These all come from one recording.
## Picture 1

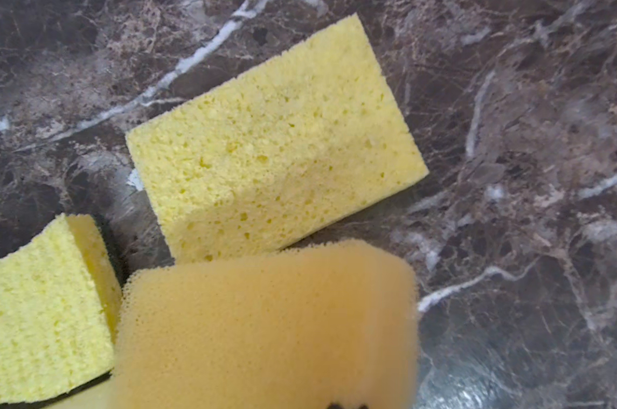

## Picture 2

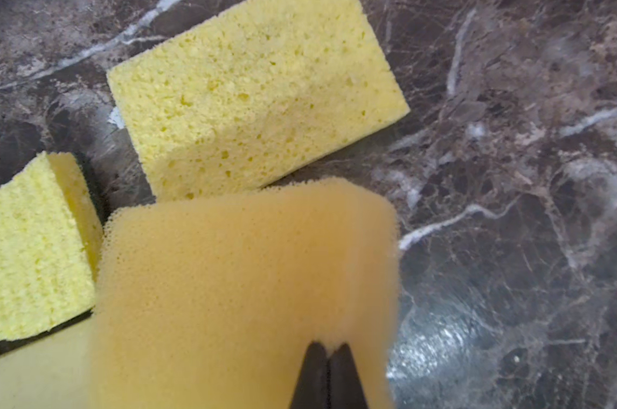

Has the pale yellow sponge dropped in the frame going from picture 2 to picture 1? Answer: yes
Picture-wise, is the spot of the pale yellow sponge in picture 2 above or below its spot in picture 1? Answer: above
